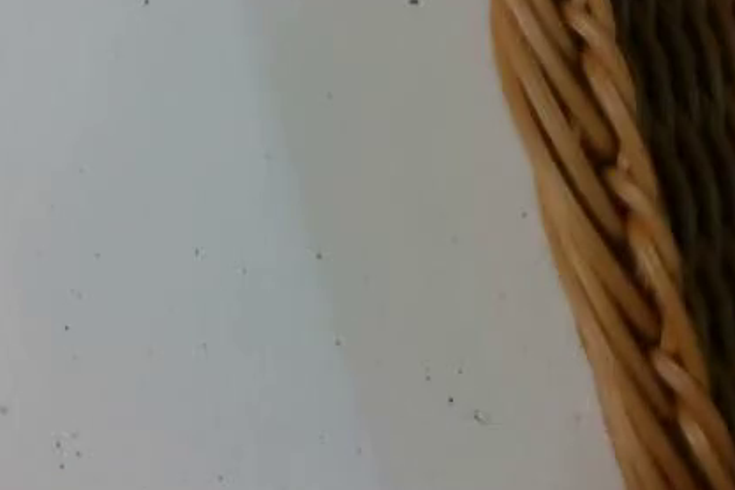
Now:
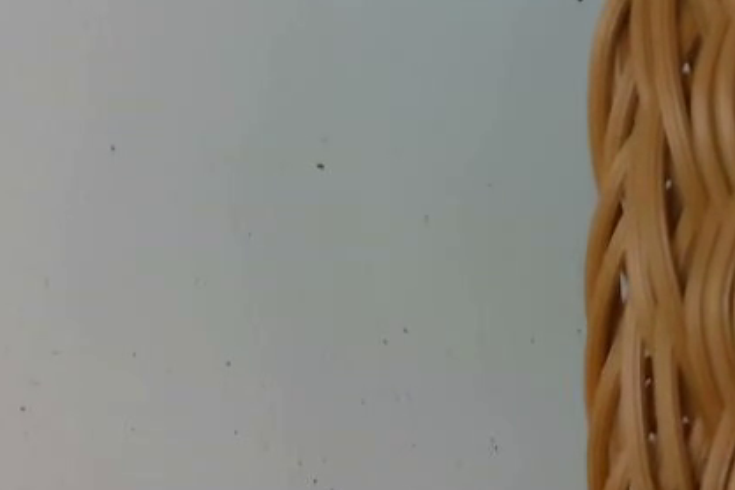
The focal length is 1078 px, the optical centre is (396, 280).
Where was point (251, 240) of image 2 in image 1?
[339, 85]
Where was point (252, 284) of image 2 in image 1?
[347, 141]
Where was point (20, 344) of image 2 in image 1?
[61, 237]
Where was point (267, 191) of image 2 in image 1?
[353, 21]
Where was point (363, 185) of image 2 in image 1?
[482, 1]
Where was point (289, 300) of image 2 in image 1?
[398, 157]
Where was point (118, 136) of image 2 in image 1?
out of view
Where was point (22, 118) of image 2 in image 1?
out of view
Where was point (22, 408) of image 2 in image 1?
[70, 314]
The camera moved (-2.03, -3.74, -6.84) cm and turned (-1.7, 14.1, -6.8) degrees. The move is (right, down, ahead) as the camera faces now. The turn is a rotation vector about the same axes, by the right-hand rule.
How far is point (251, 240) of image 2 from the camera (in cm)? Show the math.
Match in image 1: (339, 85)
Lens distortion: small
Without the rotation = (339, 85) rotated by (1.7, -14.1, 6.8) degrees = (91, 21)
Parallax in y = 21 - 240 = -219 px
Pixels from centre = 21 - 280 = -259 px
Depth = (focal length * move down - pixels from centre * move ahead) / parallax = (1078 * (-3.74) - (-259) * (-6.84)) / (-219) = (-4031.72 - 1771.56) / (-219) = -5803.28 / (-219) = 26.5 cm
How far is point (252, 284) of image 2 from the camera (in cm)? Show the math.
Match in image 1: (347, 141)
Lens distortion: small
Without the rotation = (347, 141) rotated by (1.7, -14.1, 6.8) degrees = (92, 81)
Parallax in y = 81 - 284 = -203 px
Pixels from centre = 81 - 280 = -199 px
Depth = (focal length * move down - pixels from centre * move ahead) / parallax = (1078 * (-3.74) - (-199) * (-6.84)) / (-203) = (-4031.72 - 1361.16) / (-203) = -5392.88 / (-203) = 26.6 cm
